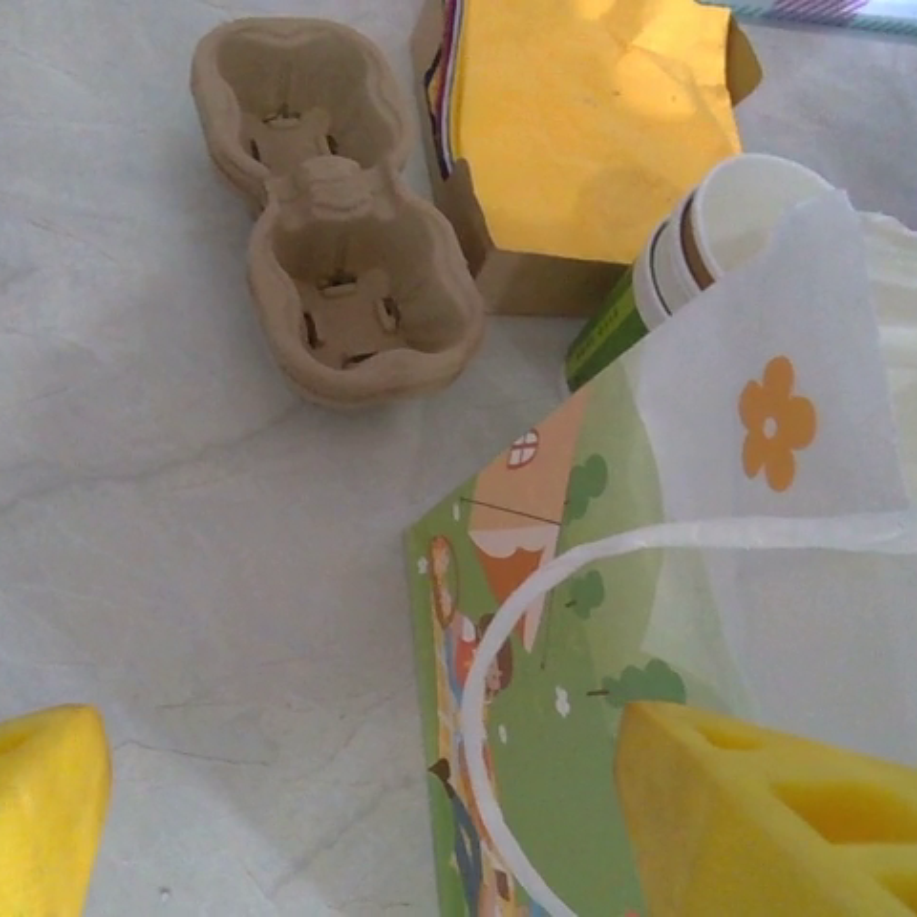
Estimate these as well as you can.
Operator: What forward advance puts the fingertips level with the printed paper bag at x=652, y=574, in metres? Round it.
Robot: about 0.09 metres
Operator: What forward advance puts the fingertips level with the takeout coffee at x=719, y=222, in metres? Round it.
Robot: about 0.24 metres
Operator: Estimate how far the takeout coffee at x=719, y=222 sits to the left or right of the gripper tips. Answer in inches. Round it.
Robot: right 6 inches
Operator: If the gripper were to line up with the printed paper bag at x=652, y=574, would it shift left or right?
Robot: right
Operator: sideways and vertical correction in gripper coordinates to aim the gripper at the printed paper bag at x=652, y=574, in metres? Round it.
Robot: right 0.07 metres, down 0.04 metres
